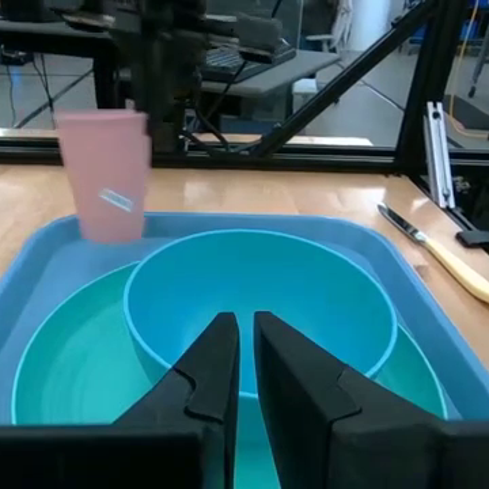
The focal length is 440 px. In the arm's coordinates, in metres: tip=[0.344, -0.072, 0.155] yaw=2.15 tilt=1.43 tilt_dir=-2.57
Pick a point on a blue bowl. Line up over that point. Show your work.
Blue bowl: pixel (239, 270)
Where the gripper would land: below the picture
Offset right in the picture ≈ 0.019 m
Offset up in the picture ≈ 0.153 m
Picture right, in the arm's axes = (cos(yaw), sin(yaw)) = (cos(2.15), sin(2.15)) = (-0.547, 0.837)
Picture up, in the arm's axes = (-sin(yaw), cos(yaw)) = (-0.837, -0.547)
Move = offset right * picture right + offset up * picture up = 0.019 * (-0.547, 0.837) + 0.153 * (-0.837, -0.547) = (-0.138, -0.068) m
Goal = tip + move = (0.344, -0.072) + (-0.138, -0.068) = (0.206, -0.140) m
Distance to move = sqrt((-0.138)^2 + (-0.068)^2) = 0.154 m
Lined up to begin with (within 0.02 m)? 0.154 >= 0.02, so no
